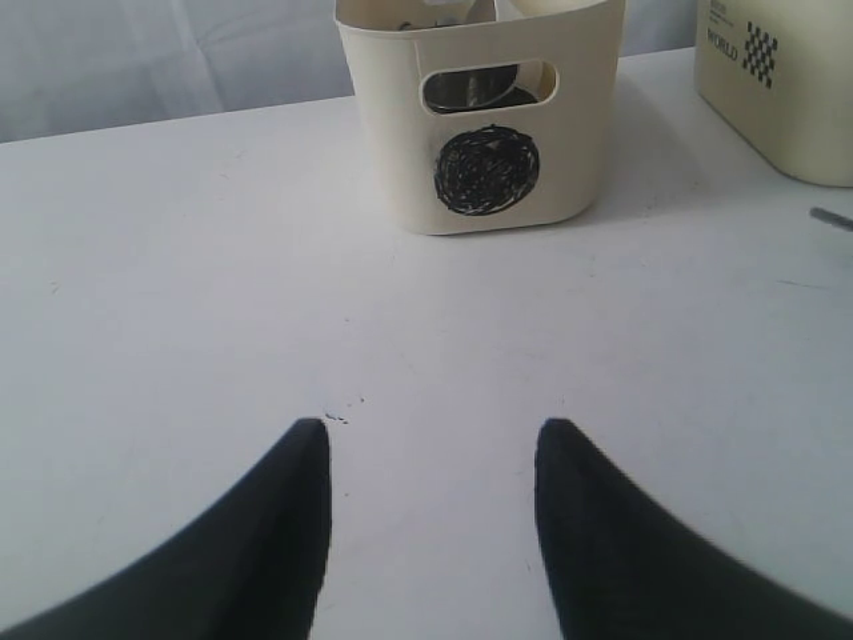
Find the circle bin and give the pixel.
(487, 166)

